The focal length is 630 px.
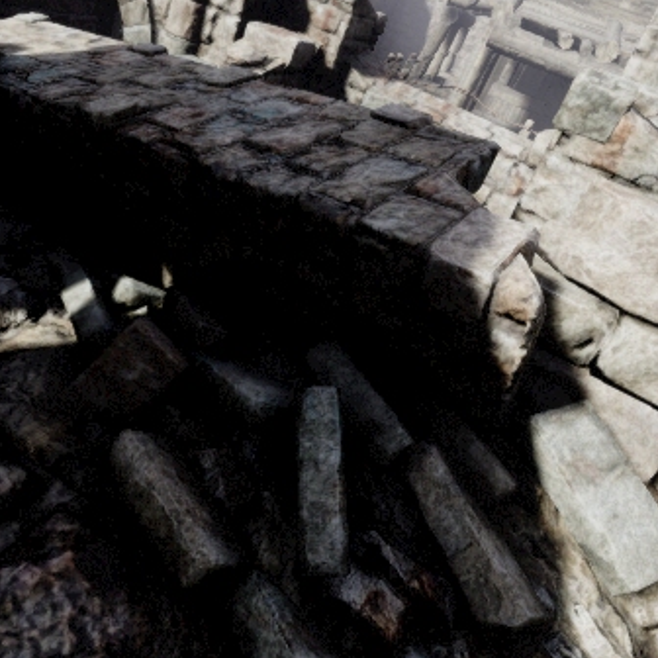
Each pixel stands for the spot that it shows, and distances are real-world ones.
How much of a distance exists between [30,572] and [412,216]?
2.01 meters

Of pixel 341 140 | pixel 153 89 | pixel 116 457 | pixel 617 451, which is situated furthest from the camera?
pixel 153 89

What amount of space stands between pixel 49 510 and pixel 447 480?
1.57 metres

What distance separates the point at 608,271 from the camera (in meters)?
2.87

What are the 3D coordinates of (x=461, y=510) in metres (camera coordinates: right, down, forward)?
(0.49, 0.67, 2.45)

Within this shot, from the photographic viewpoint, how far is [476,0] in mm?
18403

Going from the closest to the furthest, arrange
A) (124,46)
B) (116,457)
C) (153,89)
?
1. (116,457)
2. (153,89)
3. (124,46)

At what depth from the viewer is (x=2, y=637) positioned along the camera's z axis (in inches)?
80.6

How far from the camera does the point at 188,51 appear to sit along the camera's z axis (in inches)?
321

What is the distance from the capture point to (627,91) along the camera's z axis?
2.94 m

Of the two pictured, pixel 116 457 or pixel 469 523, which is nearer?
pixel 469 523

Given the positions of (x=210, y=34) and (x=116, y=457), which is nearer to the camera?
(x=116, y=457)

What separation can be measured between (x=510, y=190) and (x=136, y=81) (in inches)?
223

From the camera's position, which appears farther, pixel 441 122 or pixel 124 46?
pixel 441 122

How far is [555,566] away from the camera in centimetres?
261

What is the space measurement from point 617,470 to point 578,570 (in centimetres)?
46

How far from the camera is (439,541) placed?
2452 millimetres

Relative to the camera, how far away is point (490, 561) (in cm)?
235

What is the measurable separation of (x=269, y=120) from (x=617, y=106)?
1.81 meters

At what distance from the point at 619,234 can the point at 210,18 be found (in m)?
6.93

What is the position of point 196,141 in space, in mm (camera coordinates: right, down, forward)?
(-715, -1011, 3244)

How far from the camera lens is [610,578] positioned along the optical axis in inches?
103

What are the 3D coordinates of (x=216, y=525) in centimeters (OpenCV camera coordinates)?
(-44, 75, 246)
